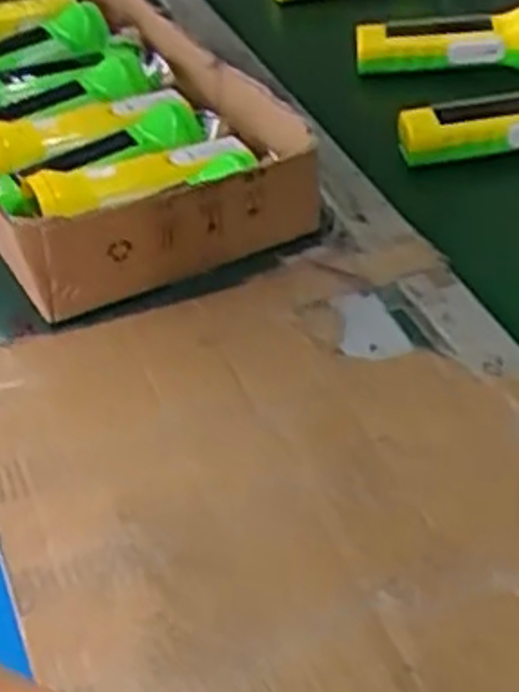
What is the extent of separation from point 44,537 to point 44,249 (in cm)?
18.0

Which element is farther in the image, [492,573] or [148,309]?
[148,309]

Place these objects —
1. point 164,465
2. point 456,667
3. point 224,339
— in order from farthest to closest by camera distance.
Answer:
point 224,339, point 164,465, point 456,667

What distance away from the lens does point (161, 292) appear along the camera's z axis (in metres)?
0.675

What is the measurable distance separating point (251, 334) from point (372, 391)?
0.291 feet

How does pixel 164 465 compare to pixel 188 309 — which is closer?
pixel 164 465

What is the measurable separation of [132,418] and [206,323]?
91 mm

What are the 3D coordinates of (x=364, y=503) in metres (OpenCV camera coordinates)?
(0.057, 0.085, 0.542)

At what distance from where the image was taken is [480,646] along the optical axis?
46.4 centimetres

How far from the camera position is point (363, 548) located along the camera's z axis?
516 mm

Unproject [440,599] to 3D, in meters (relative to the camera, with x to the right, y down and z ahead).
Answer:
(0.089, 0.125, 0.488)

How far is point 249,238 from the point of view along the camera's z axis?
2.238 ft

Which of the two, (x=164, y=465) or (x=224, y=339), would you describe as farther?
(x=224, y=339)

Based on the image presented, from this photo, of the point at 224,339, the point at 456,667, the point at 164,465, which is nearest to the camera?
the point at 456,667

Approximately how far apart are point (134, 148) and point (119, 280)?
12.7 cm

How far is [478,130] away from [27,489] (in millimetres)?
435

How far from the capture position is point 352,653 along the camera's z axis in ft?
1.533

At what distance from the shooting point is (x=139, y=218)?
63.5 centimetres

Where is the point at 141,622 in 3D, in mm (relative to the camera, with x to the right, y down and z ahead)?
(-58, 135, 484)

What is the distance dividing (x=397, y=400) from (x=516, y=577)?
0.140 metres

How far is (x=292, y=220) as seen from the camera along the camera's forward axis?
0.682m

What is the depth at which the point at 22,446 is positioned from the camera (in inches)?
22.68

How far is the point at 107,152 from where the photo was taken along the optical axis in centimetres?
73.6
